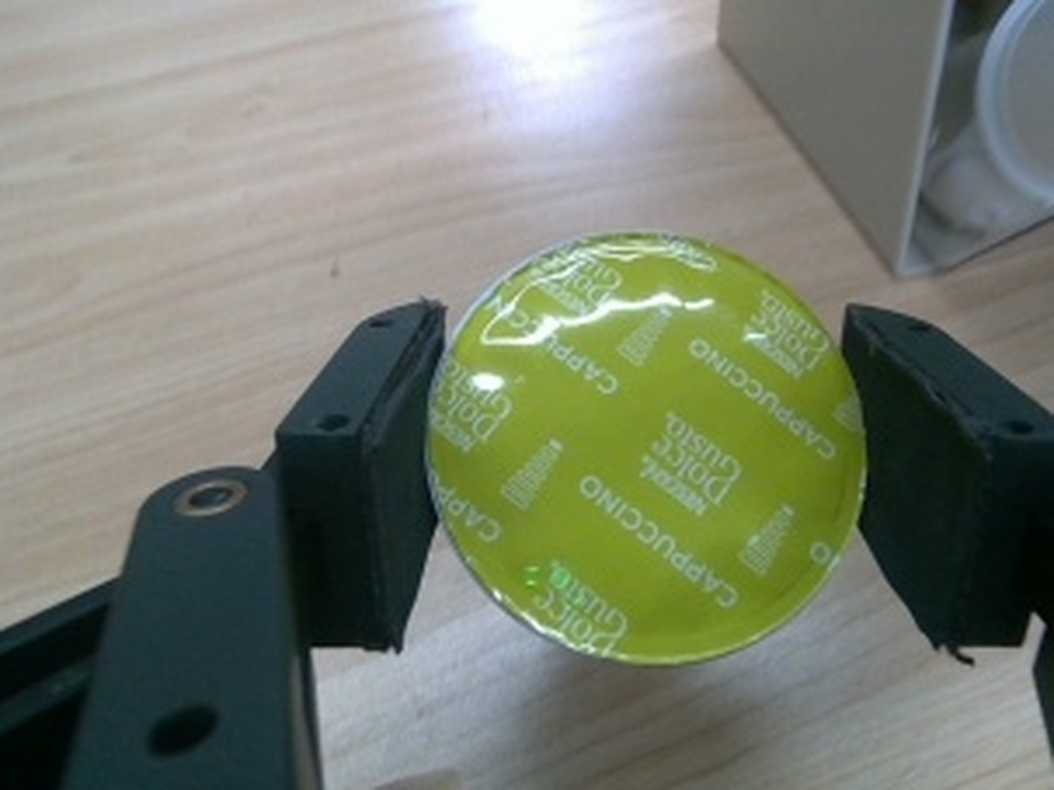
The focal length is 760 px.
(1) gripper aperture needed for the green lid? In m, please. Leave out the unit.
Solution: 0.048
